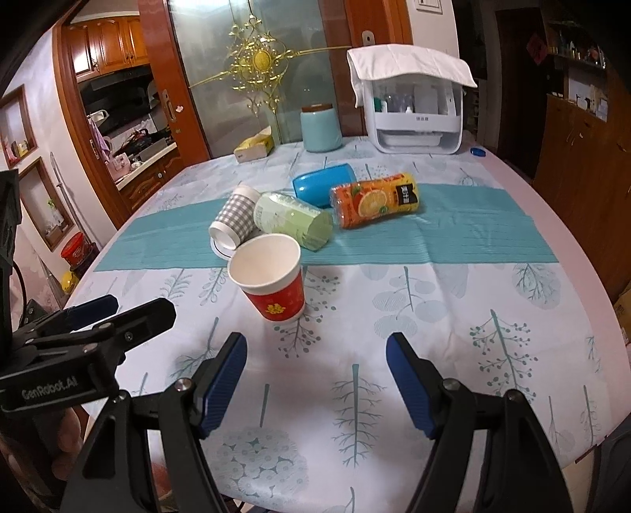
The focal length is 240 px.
Prompt: Width of the red paper cup seen at (264,266) please. Report lengths in centimetres.
Response: roughly 6.2cm

Prompt: Which has the lower depth value, the orange juice bottle or the teal canister?
Response: the orange juice bottle

Prompt: Quick one: the blue cup seen at (312,188) or the red paper cup seen at (264,266), which is farther out from the camera?
Response: the blue cup

